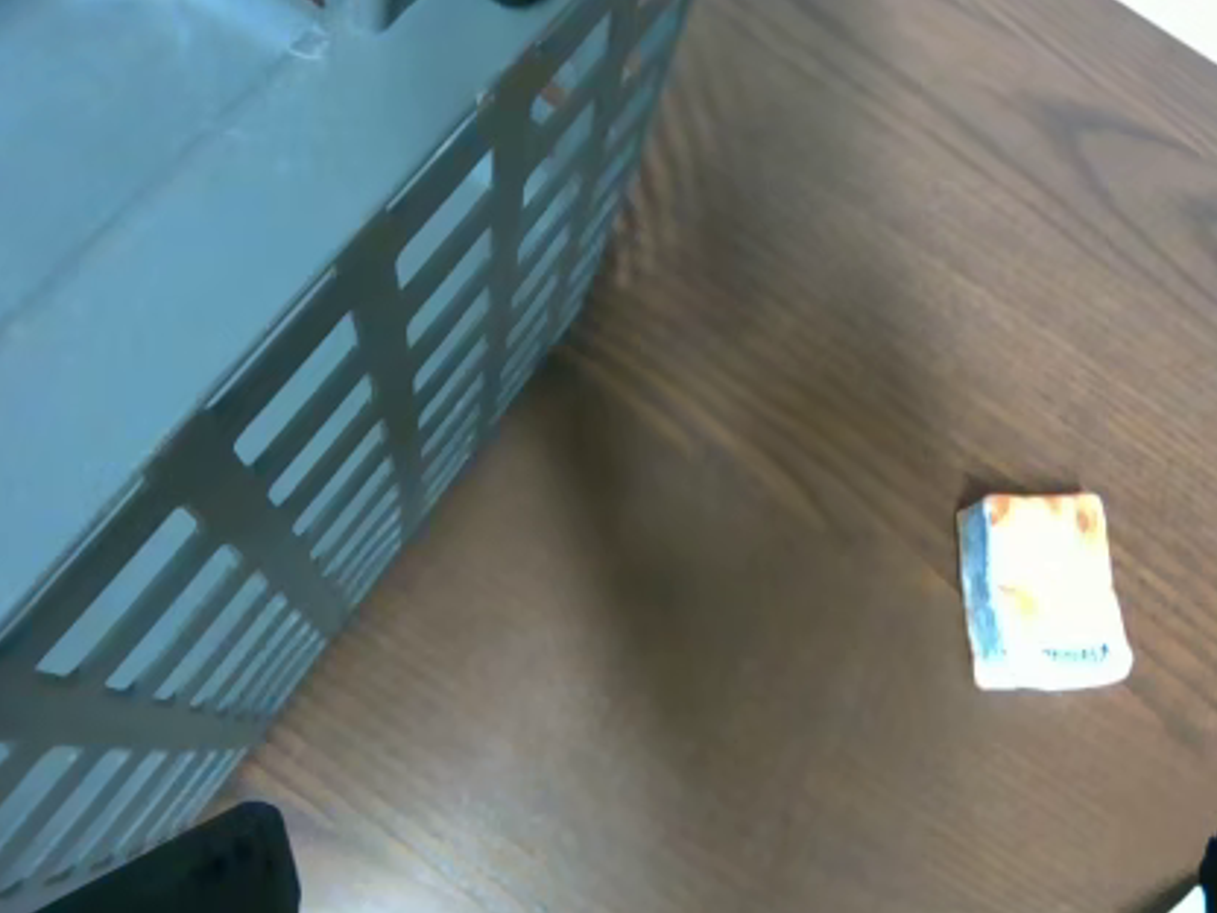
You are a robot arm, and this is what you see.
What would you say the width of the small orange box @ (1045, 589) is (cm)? 6 cm.
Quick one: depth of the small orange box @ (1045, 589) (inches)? 14 in.
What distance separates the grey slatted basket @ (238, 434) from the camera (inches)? 5 in.
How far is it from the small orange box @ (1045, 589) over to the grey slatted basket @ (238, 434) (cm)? 30 cm.
